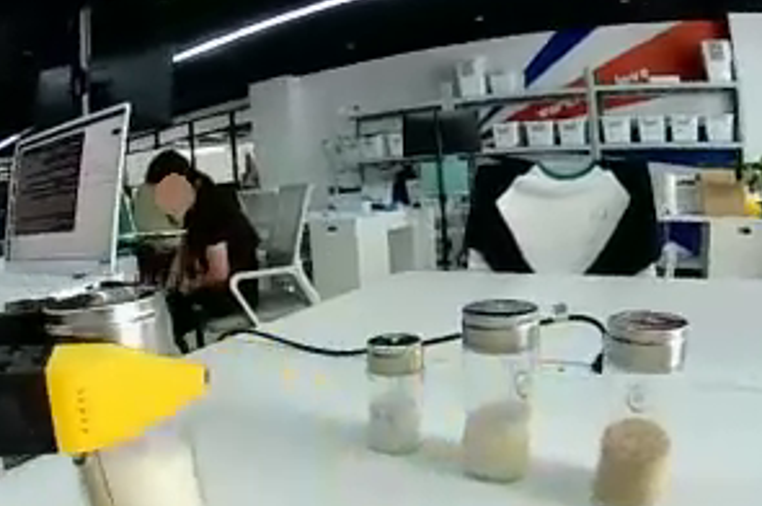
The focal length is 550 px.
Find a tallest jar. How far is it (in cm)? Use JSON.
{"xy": [499, 329], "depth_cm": 33.7}
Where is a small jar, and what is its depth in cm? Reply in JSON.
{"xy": [396, 354], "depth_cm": 40.2}
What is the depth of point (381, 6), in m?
4.740
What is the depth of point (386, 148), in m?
5.404
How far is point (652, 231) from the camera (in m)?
1.046
